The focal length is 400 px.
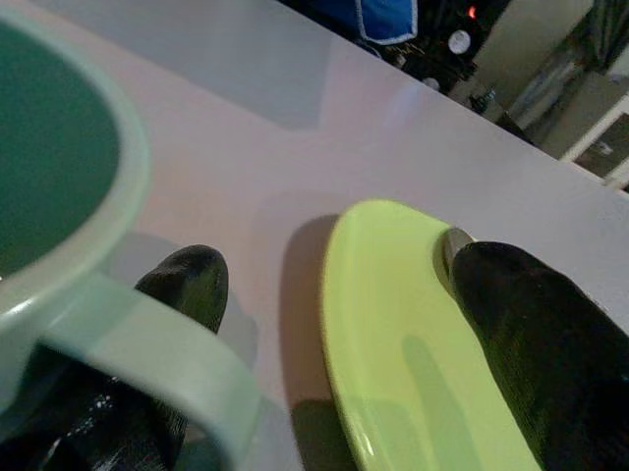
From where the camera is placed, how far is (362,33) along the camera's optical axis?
720 millimetres

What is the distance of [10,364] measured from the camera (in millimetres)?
61

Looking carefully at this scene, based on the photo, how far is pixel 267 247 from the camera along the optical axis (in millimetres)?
187

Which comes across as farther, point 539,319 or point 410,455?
point 410,455

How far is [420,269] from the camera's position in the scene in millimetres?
216

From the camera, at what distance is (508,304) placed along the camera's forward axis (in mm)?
79

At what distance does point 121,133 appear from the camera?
0.08 meters

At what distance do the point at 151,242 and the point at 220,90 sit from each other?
166 millimetres

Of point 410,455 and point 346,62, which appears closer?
point 410,455

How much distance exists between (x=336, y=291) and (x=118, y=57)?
0.22 m

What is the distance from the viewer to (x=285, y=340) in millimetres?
153

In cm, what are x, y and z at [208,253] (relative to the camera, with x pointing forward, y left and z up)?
(9.7, 2.6, -0.5)

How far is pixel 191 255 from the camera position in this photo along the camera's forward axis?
0.302ft

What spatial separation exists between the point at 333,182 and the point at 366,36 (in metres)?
0.57

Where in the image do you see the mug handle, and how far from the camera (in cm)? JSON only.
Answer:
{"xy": [146, 334], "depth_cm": 6.2}

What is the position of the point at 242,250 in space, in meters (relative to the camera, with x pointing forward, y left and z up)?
(0.178, 0.033, -0.009)

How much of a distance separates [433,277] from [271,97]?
194 mm

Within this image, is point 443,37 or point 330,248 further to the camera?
point 443,37
